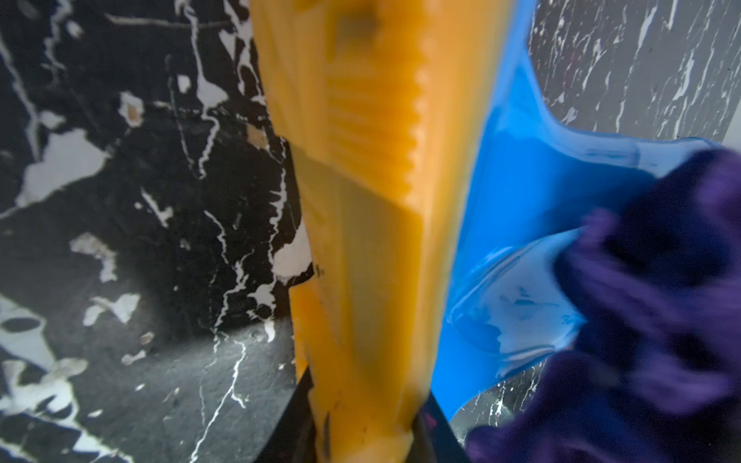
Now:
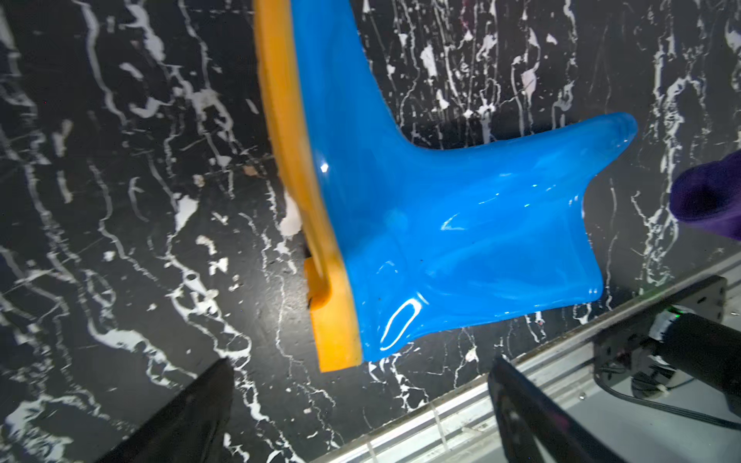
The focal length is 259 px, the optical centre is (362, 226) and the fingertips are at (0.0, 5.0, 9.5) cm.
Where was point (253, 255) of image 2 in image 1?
[205, 298]
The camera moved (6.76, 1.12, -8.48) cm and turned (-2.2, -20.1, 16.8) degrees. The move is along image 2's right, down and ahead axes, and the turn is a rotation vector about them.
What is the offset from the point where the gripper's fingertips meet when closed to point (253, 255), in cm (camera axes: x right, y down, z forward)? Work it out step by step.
In image 1: (205, 298)
Lens distortion: small
With the camera's turn undone = (205, 298) rotated by (2.2, 20.1, -16.8) degrees = (332, 304)
Disparity in x = 332 − 253 = 79 px
Pixels from centre = 332 − 362 = -30 px
Depth = (focal length × move right − pixels from centre × move ahead) / disparity = (259 × 6.76 − (-30) × (-8.48)) / 79 = (1750.84 − 254.4) / 79 = 1496.44 / 79 = 18.9 cm
Right of the camera ≈ -7.9 cm
Down from the camera ≈ 2.0 cm
Offset = (right, down, depth) − fingertips = (-7.9, 2.0, 18.9) − (0.0, 5.0, 9.5) = (-7.9, -3.0, 9.4) cm
Between the fingers? no
